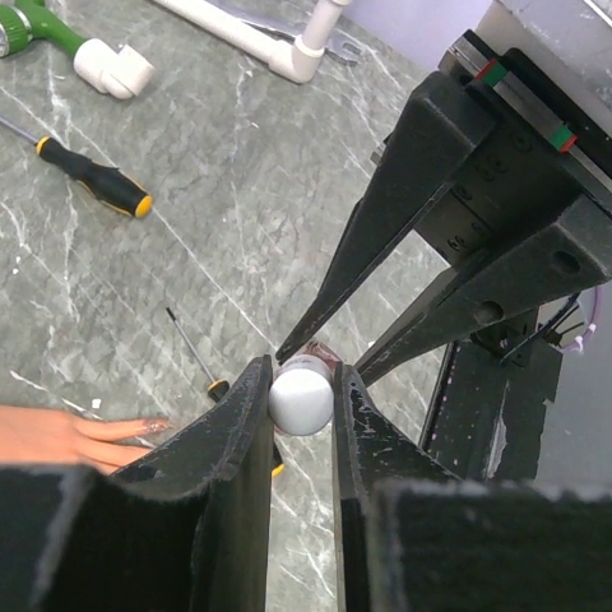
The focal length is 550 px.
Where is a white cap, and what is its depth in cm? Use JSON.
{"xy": [300, 394], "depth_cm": 12.4}
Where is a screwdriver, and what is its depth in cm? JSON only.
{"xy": [101, 179], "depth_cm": 45.2}
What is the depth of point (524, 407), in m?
0.556
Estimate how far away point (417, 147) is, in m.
0.146
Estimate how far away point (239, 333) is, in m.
0.472
